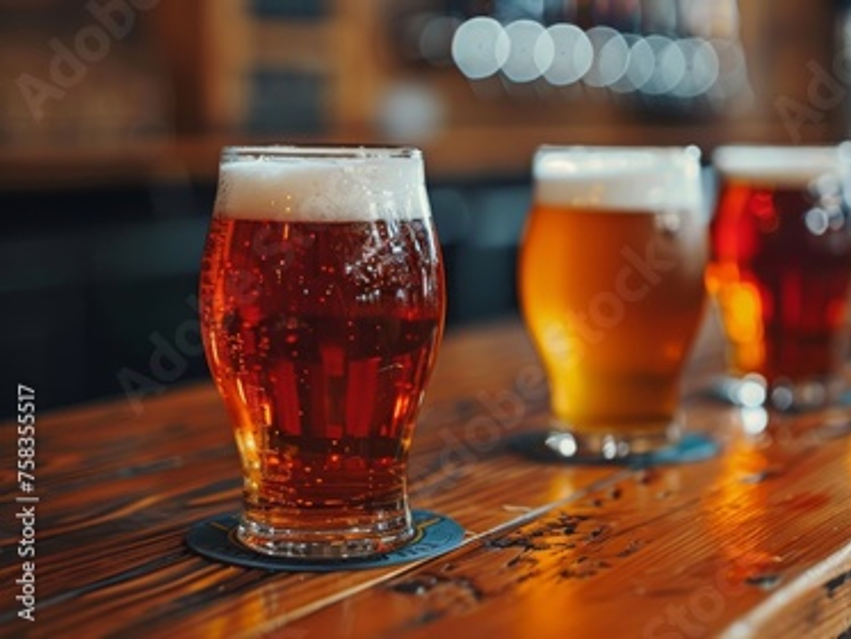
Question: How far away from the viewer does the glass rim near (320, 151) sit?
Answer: That's 914 mm.

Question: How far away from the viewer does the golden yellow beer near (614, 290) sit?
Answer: That's 1102 mm.

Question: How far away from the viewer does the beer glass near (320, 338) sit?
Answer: That's 901 mm.

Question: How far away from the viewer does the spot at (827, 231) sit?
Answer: That's 1275 mm.

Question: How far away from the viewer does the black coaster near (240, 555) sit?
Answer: That's 883 mm.

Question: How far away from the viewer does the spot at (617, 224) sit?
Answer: That's 1106 mm.

